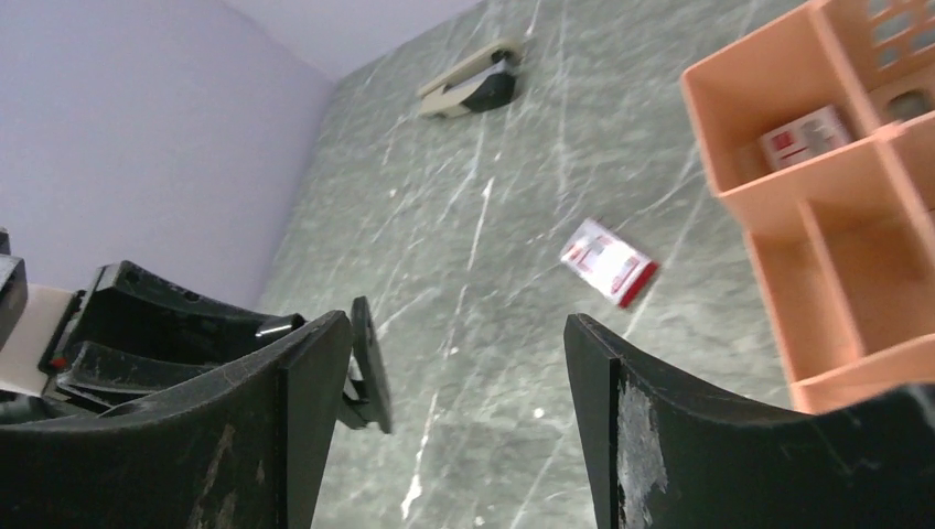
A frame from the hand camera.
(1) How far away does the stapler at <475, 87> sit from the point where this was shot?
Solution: 51.2 cm
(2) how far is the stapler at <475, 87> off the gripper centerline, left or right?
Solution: right 0.4 cm
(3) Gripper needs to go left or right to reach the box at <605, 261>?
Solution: right
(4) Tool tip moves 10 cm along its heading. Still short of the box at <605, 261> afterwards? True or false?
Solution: true
